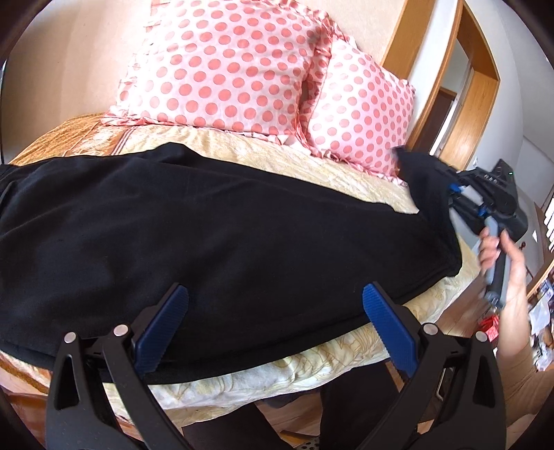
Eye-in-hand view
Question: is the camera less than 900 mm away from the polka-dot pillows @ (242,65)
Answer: Yes

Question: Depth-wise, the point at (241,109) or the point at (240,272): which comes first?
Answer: point at (240,272)

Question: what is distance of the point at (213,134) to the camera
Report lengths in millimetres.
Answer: 411

